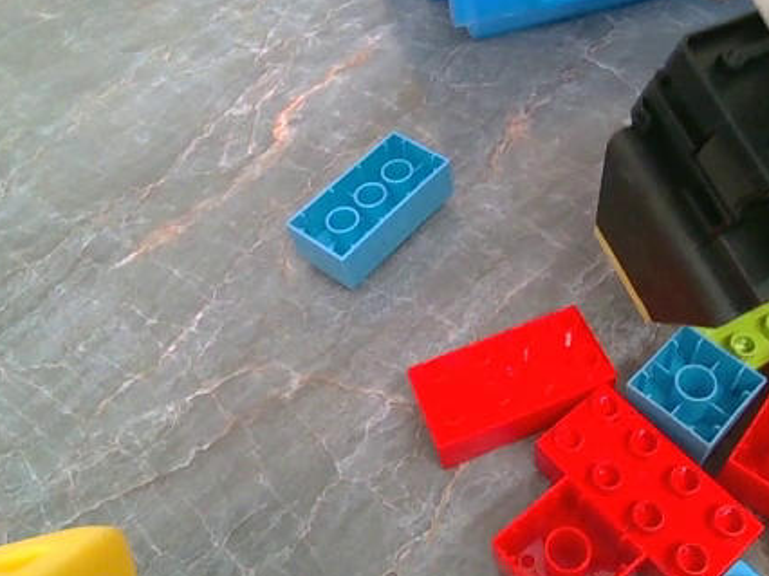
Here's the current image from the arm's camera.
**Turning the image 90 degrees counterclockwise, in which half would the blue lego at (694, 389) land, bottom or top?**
top

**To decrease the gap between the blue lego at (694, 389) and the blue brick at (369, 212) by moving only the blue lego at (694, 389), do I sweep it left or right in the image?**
left

